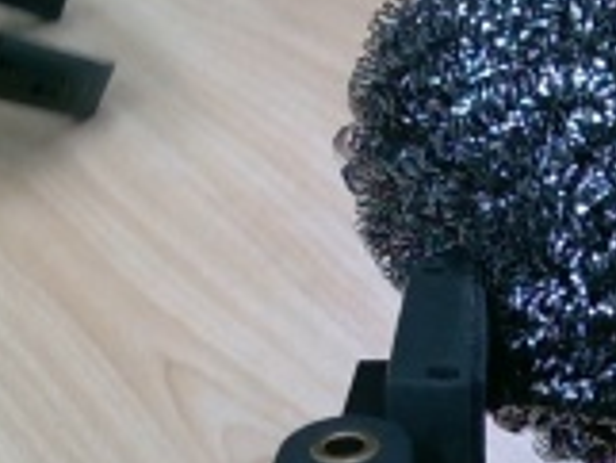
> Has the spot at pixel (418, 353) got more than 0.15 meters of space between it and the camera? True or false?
false
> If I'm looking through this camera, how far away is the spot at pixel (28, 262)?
0.302 meters
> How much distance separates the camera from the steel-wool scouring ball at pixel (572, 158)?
0.092 meters
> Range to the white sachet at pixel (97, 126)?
not found
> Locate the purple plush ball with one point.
can't see any purple plush ball
